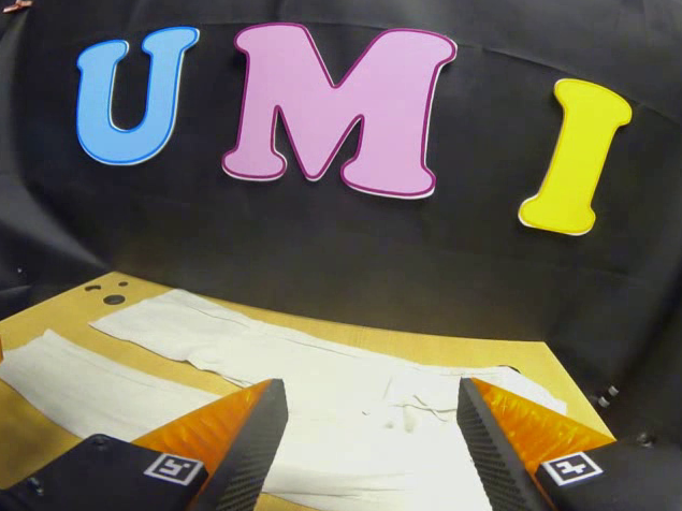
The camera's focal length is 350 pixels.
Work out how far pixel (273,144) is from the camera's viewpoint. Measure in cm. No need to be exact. Around 54 centimetres.
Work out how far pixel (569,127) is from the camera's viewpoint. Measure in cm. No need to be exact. Around 45 centimetres.
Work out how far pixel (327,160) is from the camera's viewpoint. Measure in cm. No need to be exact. Around 54 centimetres.
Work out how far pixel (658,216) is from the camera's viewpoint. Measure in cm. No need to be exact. Around 49 centimetres.
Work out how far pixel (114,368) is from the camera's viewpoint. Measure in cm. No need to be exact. Around 44 centimetres.
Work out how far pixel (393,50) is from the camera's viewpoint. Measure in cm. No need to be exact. Around 44 centimetres.
